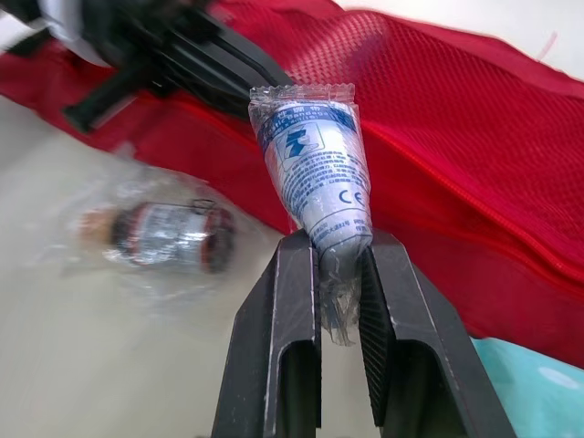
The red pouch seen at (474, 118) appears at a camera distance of 18.7 centimeters.
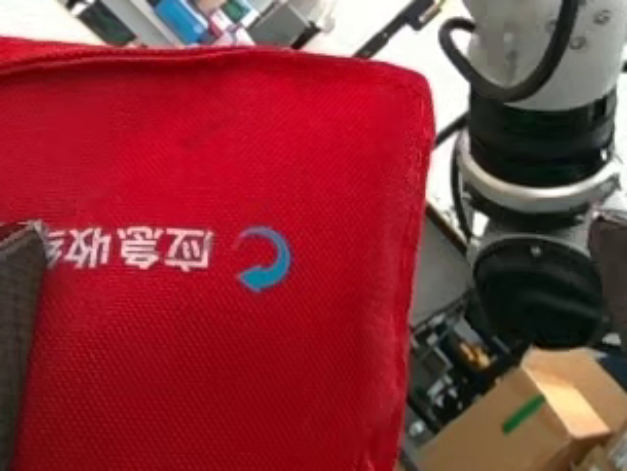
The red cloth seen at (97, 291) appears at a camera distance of 10.5 centimeters.
